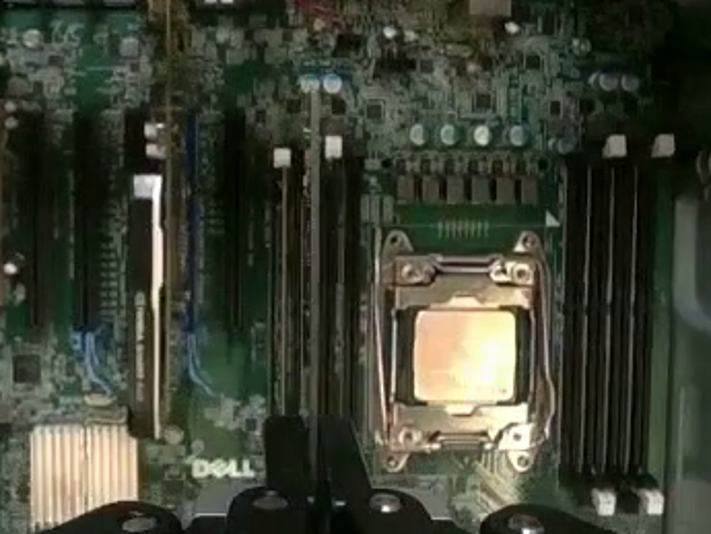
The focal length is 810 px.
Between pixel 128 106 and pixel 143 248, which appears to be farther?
pixel 128 106

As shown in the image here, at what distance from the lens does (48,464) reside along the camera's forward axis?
32.8cm

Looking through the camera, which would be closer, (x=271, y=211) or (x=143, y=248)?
(x=143, y=248)

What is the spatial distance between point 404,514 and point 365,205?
0.783ft

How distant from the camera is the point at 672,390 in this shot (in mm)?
371

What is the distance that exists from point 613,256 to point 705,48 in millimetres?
92

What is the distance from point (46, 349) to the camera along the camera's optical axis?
33.0cm

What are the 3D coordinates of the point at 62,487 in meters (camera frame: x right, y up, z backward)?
(-0.121, -0.091, -0.331)

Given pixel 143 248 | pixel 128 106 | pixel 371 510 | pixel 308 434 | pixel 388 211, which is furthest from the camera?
pixel 388 211

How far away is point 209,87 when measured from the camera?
1.073ft

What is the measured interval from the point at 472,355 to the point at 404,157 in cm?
8.7

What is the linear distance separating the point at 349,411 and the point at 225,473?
0.193ft

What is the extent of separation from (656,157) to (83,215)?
23.6cm

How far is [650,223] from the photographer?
360 mm

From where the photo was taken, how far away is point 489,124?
1.138 feet

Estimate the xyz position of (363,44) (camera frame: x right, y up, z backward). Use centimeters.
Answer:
(0.3, 9.2, -33.3)

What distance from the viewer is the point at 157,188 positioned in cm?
26.3

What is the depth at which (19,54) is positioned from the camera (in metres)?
0.313

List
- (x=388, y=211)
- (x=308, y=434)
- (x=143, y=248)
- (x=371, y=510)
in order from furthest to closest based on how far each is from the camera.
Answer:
1. (x=388, y=211)
2. (x=143, y=248)
3. (x=308, y=434)
4. (x=371, y=510)

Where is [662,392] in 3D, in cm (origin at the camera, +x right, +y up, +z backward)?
(13.0, -5.3, -37.2)

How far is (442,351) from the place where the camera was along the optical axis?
350 millimetres

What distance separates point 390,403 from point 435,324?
0.125 ft

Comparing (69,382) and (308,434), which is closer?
(308,434)
